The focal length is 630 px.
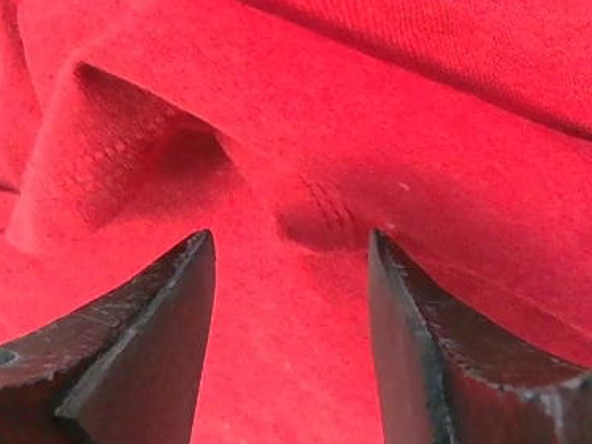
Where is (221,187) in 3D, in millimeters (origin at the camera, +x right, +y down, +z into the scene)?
(-21, -10, 179)

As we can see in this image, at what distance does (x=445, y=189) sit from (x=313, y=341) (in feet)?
0.297

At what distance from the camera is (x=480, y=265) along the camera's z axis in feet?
0.377

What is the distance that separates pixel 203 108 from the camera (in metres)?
0.111

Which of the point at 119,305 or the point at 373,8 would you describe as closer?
the point at 119,305

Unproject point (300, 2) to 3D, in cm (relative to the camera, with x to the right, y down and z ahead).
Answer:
(0.1, -5.2, 14.3)

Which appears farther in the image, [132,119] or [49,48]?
[49,48]

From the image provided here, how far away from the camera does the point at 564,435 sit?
4.2 cm

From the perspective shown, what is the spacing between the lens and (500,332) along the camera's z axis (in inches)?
3.56

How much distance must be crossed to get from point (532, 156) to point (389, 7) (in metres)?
0.047

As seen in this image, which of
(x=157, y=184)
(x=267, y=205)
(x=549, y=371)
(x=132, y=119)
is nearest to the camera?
(x=549, y=371)

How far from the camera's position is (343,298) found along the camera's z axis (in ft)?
0.572

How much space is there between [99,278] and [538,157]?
0.168 meters

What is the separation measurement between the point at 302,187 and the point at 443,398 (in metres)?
0.091

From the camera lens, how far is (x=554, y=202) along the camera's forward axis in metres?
0.107

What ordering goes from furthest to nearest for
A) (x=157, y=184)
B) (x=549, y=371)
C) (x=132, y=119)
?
(x=157, y=184)
(x=132, y=119)
(x=549, y=371)

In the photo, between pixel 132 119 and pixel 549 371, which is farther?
pixel 132 119

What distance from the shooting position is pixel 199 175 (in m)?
0.179

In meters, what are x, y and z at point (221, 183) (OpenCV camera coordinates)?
(-0.021, -0.011, 0.178)

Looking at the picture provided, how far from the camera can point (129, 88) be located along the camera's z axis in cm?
12.4

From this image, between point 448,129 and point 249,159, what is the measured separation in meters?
0.057

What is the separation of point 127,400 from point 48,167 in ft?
0.216

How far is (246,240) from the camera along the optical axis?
7.23 inches
